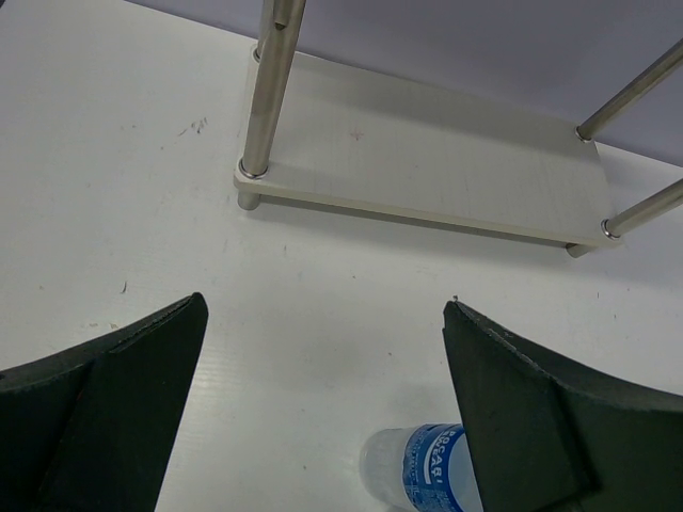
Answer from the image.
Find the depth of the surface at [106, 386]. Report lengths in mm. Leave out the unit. 87
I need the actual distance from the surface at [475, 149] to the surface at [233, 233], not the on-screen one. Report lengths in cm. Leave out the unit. 31.6
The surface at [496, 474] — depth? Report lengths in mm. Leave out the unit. 99
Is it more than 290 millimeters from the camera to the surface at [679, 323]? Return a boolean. true
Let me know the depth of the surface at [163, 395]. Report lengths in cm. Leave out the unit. 11.5
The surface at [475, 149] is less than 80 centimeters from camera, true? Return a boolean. true
